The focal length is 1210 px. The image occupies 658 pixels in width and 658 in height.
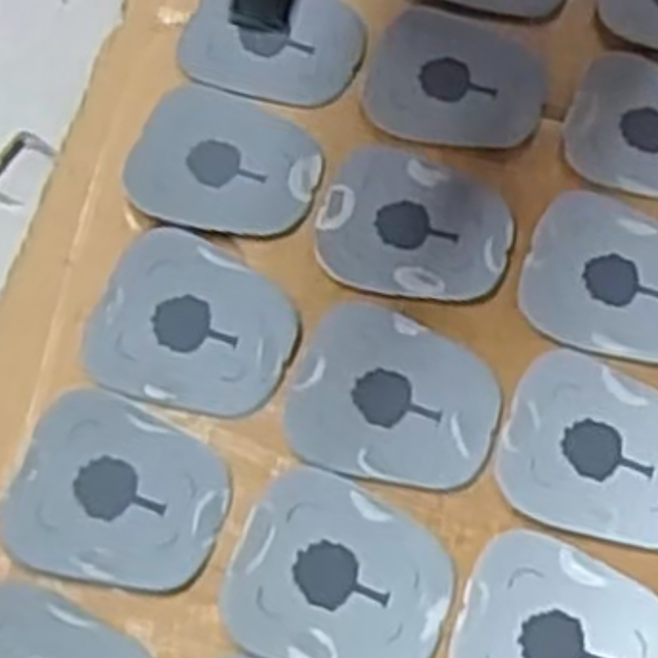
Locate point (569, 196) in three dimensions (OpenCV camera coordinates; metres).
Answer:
(0.050, -0.028, 0.253)

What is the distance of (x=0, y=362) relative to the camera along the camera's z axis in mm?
236

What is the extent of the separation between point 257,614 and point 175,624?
1.5cm

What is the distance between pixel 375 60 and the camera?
0.265 metres

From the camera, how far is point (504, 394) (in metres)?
0.234

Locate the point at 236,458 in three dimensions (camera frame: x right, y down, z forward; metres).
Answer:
(-0.017, 0.024, 0.228)

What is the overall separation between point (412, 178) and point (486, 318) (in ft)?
0.113

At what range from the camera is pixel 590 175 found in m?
0.258

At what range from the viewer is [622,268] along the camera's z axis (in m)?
0.247

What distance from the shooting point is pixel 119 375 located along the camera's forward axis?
232 millimetres

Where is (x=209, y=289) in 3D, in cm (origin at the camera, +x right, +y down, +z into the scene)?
(-2.4, -0.8, 23.8)

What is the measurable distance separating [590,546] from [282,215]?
0.088m

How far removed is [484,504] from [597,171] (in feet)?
0.259

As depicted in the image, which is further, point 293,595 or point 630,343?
point 630,343

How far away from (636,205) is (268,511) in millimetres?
101

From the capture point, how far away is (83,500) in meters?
0.222

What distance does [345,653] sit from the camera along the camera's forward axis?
21.4 cm

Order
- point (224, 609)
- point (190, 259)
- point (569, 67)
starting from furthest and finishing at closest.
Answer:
point (569, 67), point (190, 259), point (224, 609)

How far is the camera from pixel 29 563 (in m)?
0.217

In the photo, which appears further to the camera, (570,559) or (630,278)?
(630,278)

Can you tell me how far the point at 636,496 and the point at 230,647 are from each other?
0.261 feet

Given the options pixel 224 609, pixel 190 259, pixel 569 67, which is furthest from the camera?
pixel 569 67

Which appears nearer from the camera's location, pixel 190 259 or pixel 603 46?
pixel 190 259
